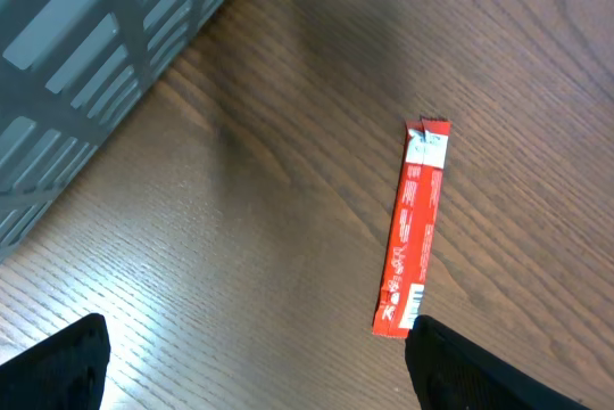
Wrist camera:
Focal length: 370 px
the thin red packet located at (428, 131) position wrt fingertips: right 0.12 m, up 0.00 m and forward 0.19 m
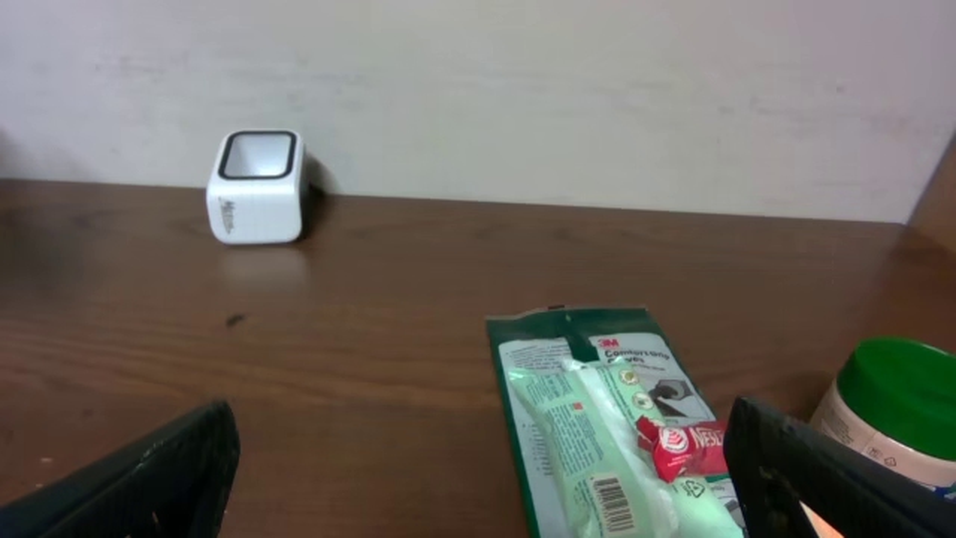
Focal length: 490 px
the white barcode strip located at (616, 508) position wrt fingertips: right 0.07 m, down 0.13 m and forward 0.09 m
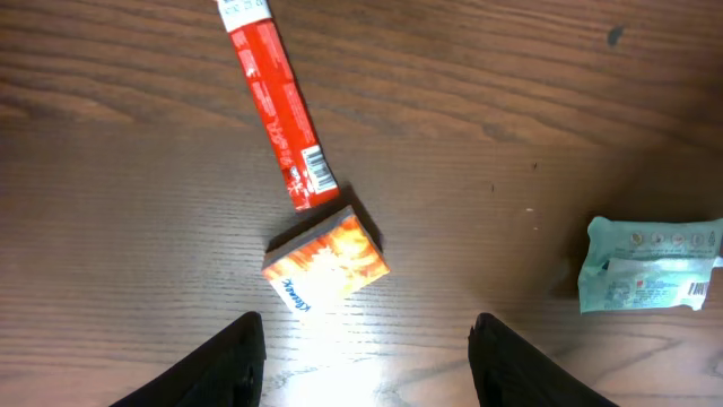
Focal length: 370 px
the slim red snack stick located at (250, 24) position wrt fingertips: left 0.07 m, up 0.07 m and forward 0.18 m
